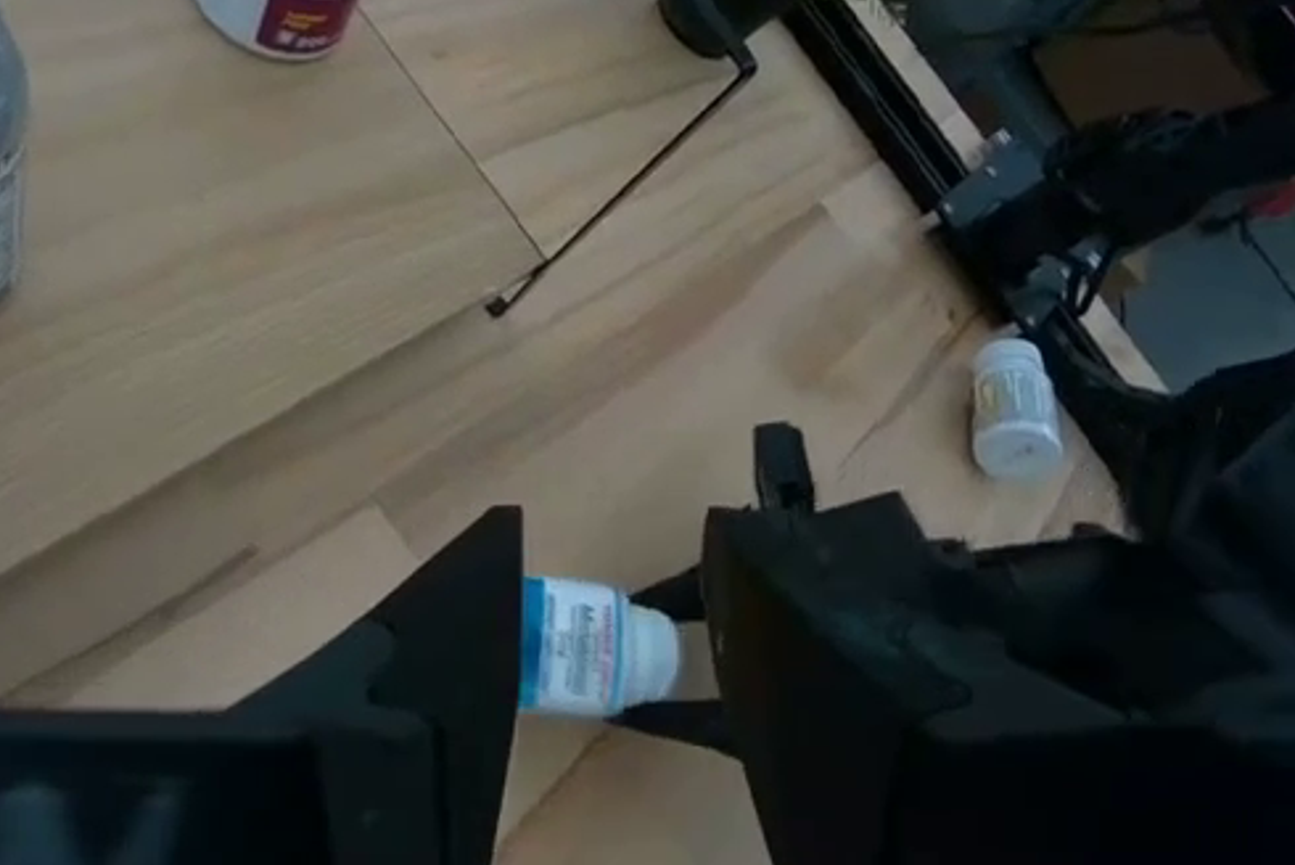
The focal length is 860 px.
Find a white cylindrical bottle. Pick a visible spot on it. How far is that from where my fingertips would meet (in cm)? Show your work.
Where the fingertips would meet: at (624, 554), depth ≈ 11.0 cm
White cylindrical bottle: at (601, 646), depth ≈ 31.4 cm
Ahead = object depth - fingertip depth = 31.4 - 11.0 = 20.4 cm
Right of the fingertips ≈ 1.1 cm
Down from the fingertips ≈ 6.9 cm
Straight-line distance = √(ahead² + right² + down²) = √(20.4² + 1.1² + 6.9²) = 21.6 cm
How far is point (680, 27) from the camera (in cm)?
59.6
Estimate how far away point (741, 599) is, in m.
0.09
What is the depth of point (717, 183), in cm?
55.8
